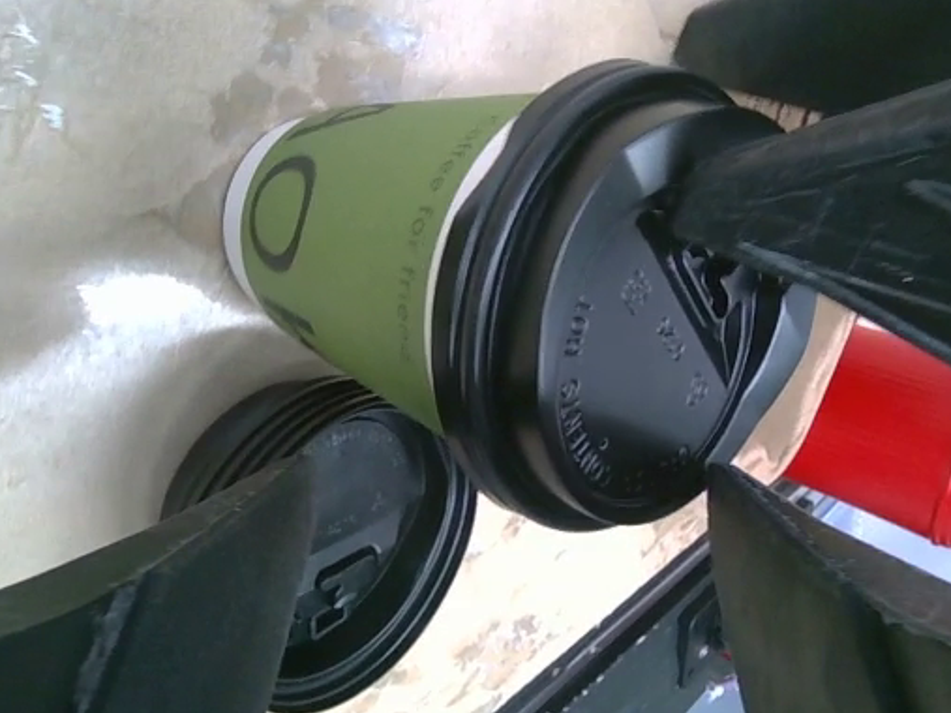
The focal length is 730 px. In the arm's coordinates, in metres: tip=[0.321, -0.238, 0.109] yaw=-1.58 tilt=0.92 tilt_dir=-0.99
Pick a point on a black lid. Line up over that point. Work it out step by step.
Black lid: at (392, 494)
Spot straight below the gripper: (508, 471)
Gap right in the picture ≈ 0.020 m (as if seen from straight overhead; perspective puts the point's pixel left of the landing spot)
Gap up in the picture ≈ -0.046 m
Picture right, in the arm's axes = (cos(yaw), sin(yaw)) = (cos(-1.58), sin(-1.58)) = (-0.009, -1.000)
Picture up, in the arm's axes = (-sin(yaw), cos(yaw)) = (1.000, -0.009)
Move = gap right × picture right + gap up × picture up = 0.020 × (-0.009, -1.000) + (-0.046) × (1.000, -0.009) = (-0.046, -0.020) m
New position = tip + move = (0.321, -0.238) + (-0.046, -0.020) = (0.275, -0.258) m
Distance to move = √((-0.046)² + (-0.020)²) = 0.050 m
Lined up before the move (within 0.02 m)? 0.050 ≥ 0.02, so no
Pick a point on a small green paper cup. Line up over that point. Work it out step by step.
Small green paper cup: at (342, 205)
Spot straight below the gripper: (508, 471)
Gap right in the picture ≈ -0.011 m
Gap up in the picture ≈ 0.051 m
Picture right, in the arm's axes = (cos(yaw), sin(yaw)) = (cos(-1.58), sin(-1.58)) = (-0.009, -1.000)
Picture up, in the arm's axes = (-sin(yaw), cos(yaw)) = (1.000, -0.009)
Move = gap right × picture right + gap up × picture up = -0.011 × (-0.009, -1.000) + 0.051 × (1.000, -0.009) = (0.051, 0.011) m
New position = tip + move = (0.321, -0.238) + (0.051, 0.011) = (0.372, -0.227) m
Distance to move = √(0.051² + 0.011²) = 0.052 m
Lined up before the move (within 0.02 m)? 0.052 ≥ 0.02, so no
